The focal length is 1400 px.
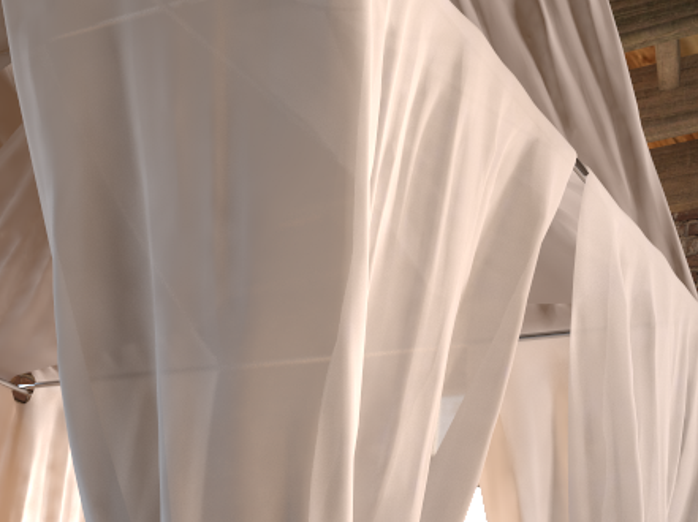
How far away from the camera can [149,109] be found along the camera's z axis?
204 cm

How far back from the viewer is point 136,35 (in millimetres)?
2092

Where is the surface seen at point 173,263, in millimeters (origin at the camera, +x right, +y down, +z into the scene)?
(-241, 4, 1910)

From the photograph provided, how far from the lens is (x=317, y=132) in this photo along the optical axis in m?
1.87

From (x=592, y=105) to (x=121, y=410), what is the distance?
1.57 meters

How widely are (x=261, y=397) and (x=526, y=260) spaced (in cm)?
74

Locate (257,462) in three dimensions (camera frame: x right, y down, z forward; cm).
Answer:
(-11, 25, 173)

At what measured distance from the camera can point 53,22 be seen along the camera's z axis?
7.19 feet

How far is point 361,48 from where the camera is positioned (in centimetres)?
190

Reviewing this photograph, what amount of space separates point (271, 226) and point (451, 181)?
41 cm

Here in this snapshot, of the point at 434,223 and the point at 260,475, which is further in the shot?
the point at 434,223

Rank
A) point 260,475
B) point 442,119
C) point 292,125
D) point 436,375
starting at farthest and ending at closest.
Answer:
point 442,119 → point 436,375 → point 292,125 → point 260,475

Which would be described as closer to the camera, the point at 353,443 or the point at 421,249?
the point at 353,443

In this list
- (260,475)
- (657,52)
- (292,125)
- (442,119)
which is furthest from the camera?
(657,52)

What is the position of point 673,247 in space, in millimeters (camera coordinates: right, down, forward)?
(754, -28, 3298)

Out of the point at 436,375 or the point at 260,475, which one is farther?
the point at 436,375

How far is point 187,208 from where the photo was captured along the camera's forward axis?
6.33 feet

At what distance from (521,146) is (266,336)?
857mm

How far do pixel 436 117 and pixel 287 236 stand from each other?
44 centimetres

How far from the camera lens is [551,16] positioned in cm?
305

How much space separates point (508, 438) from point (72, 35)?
178cm

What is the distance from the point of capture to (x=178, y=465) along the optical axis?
1759 millimetres

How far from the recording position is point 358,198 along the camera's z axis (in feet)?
6.00
